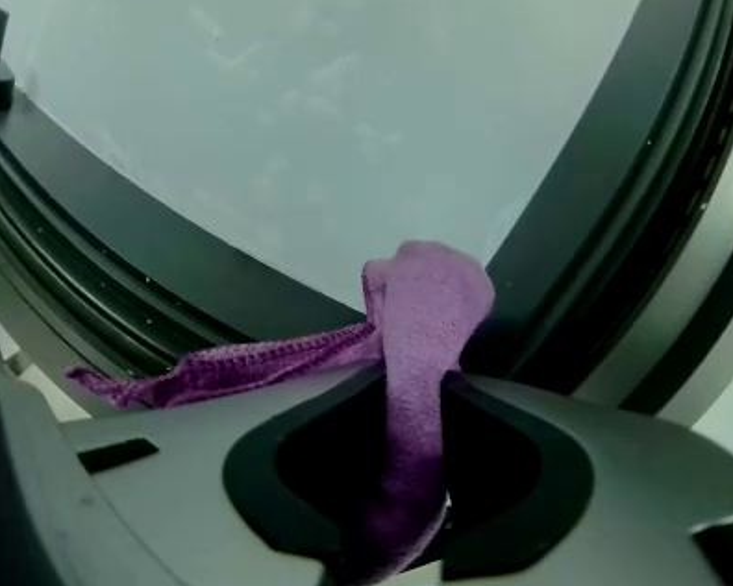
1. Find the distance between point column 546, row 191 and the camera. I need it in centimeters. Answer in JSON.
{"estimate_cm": 10.8}
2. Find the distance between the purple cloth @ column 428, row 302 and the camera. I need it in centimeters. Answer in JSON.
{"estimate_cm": 10.4}
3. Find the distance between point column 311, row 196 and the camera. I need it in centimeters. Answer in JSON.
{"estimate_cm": 13.6}
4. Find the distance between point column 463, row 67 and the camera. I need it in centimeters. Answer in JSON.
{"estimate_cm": 9.5}
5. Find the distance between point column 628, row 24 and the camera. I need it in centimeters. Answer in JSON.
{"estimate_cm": 6.1}
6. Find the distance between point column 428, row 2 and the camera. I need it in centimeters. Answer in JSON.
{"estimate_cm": 8.2}
